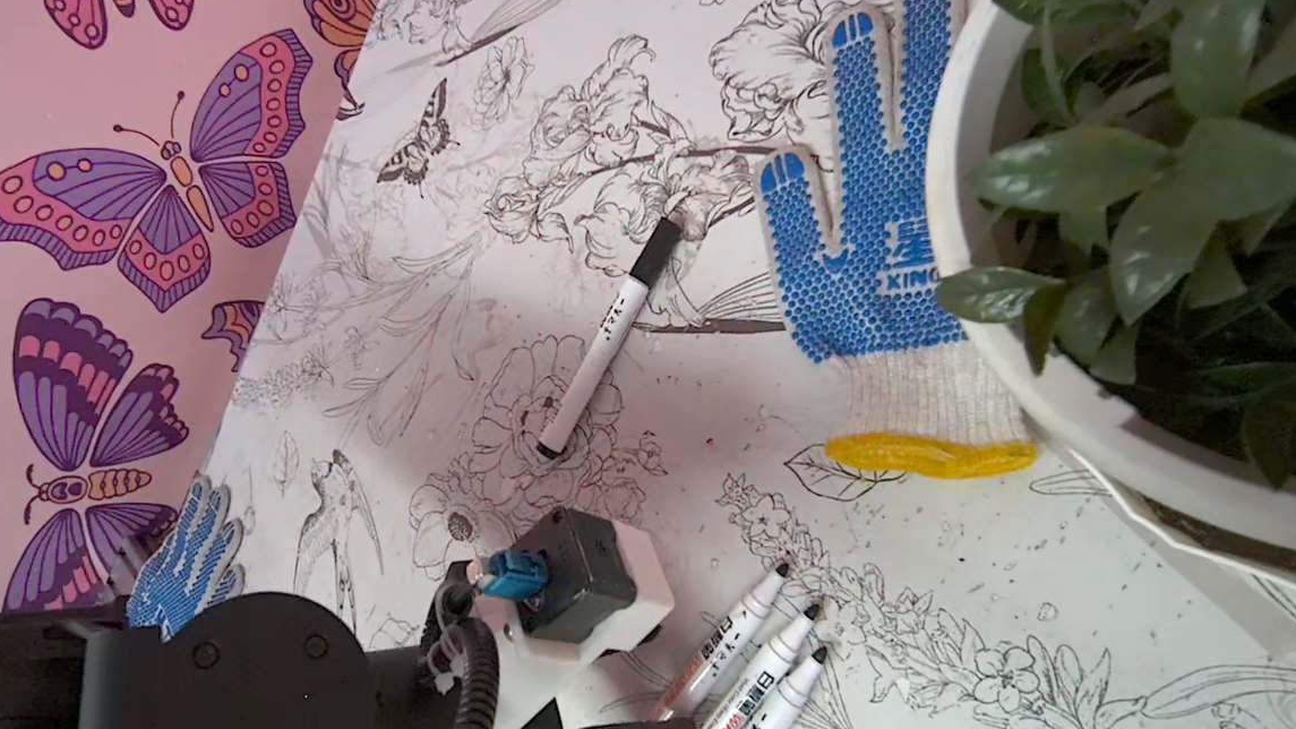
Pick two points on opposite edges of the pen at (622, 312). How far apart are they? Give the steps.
Physical size ≈ 13.8 cm
Edges: (544, 455), (674, 220)
Size in the image = sqrt((674 - 544)^2 + (455 - 220)^2) = 269 px
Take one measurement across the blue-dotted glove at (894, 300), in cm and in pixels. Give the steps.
Physical size ≈ 21.6 cm
Edges: (849, 8), (921, 473)
Size in the image = sqrt((921 - 849)^2 + (473 - 8)^2) = 471 px
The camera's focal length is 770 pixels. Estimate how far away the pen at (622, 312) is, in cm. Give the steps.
Distance = focal length * physical size / size in the image = 770 * 13.8 / 269 = 39.5 cm
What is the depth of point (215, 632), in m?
0.201
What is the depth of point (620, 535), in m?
0.257
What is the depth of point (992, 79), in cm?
19.0
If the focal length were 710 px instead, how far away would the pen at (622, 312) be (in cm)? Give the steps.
Distance = focal length * physical size / size in the image = 710 * 13.8 / 269 = 36.4 cm
